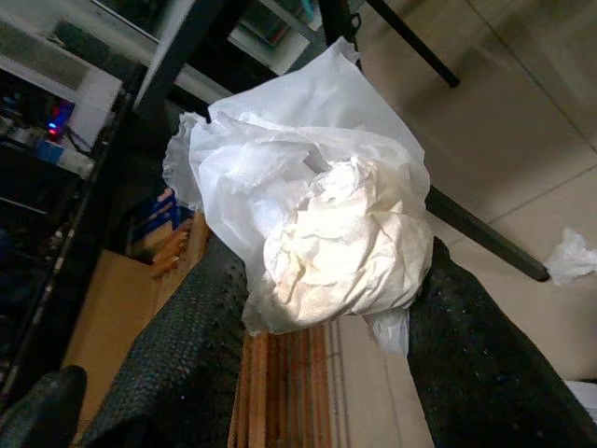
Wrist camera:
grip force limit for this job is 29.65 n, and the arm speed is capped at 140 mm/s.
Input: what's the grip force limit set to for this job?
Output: the grip force limit is 29.65 n.
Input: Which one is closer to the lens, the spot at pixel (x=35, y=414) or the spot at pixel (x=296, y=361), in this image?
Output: It looks like the spot at pixel (x=35, y=414) is nearer.
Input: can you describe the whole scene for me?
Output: two dark, textured gripper fingers are around a crumpled white and cream bundle with some thin, see-through white material. behind it there's a pale tiled floor with dark metal legs and another crumpled white piece off to the right. the left side is dark and cluttered, with some orange-brown slats and a few small glowing lights.
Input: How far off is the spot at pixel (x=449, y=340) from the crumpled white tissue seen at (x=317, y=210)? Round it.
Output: I'd say 3 cm.
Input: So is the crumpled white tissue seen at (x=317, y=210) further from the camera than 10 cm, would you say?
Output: nope
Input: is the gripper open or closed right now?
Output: it's partly open, with its two dark fingers spread around a bundle.
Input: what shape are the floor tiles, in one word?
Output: rectangular
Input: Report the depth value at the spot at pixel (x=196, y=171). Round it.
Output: The depth is 8 cm.
